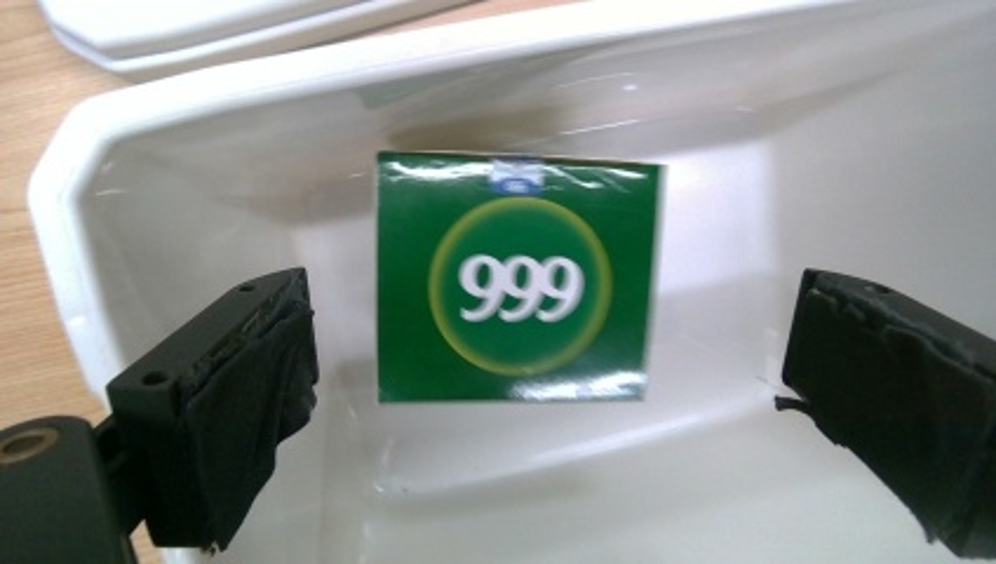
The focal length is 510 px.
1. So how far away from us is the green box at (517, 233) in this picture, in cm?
The camera is 15.5 cm from the green box at (517, 233).
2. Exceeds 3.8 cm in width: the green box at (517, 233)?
Yep.
